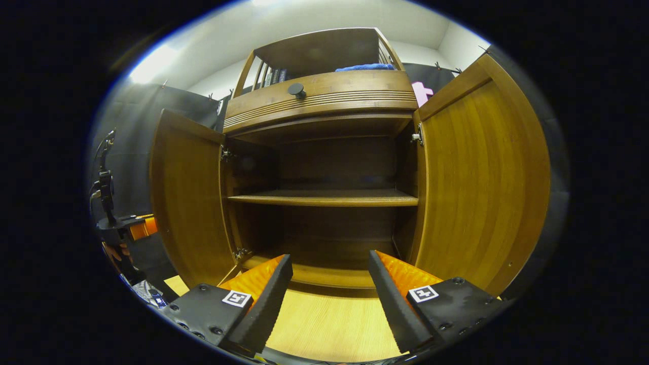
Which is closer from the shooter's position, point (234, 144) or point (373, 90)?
point (373, 90)

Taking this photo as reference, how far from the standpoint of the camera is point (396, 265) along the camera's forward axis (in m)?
0.108

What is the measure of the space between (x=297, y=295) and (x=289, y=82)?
0.770 metres

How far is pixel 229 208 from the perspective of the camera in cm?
46.3

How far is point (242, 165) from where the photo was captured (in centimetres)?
52.1

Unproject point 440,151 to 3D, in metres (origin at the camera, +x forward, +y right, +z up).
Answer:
(0.218, 0.194, 0.067)

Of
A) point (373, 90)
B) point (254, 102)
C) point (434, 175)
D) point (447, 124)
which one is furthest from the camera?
point (254, 102)

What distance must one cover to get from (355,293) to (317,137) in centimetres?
69.9

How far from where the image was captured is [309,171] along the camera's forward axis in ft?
2.504

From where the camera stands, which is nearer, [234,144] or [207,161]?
[207,161]

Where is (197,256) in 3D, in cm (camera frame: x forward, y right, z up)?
(29.4, -34.4, -21.4)

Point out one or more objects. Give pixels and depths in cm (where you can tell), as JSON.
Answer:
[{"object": "brown wooden shoe cabinet", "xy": [324, 106], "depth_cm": 34.3}, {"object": "black knob", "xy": [296, 90], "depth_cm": 32.2}, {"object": "blue cloth", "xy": [365, 67], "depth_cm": 33.0}, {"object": "light wooden table", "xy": [329, 324]}]

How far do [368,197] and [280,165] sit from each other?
54.6 centimetres

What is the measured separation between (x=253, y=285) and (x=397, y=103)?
422 mm

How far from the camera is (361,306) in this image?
0.366 metres

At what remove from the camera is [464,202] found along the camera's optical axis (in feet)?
0.518

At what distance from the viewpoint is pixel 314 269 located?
48.9 cm

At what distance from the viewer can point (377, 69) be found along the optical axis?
32.1cm
